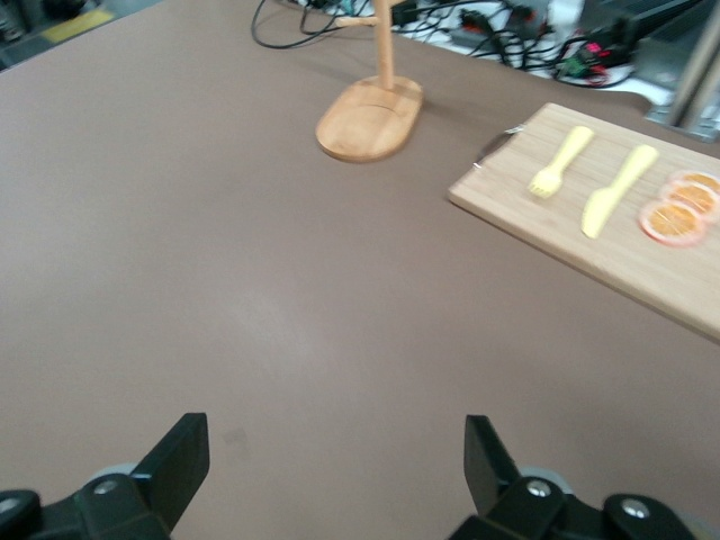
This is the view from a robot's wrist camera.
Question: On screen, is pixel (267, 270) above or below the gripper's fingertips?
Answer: Above

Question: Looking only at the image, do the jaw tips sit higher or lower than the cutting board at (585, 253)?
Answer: Lower

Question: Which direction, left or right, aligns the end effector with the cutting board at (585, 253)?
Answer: Right

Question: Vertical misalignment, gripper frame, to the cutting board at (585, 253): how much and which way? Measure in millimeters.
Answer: 59 mm up

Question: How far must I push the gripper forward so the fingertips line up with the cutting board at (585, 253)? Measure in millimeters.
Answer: About 296 mm

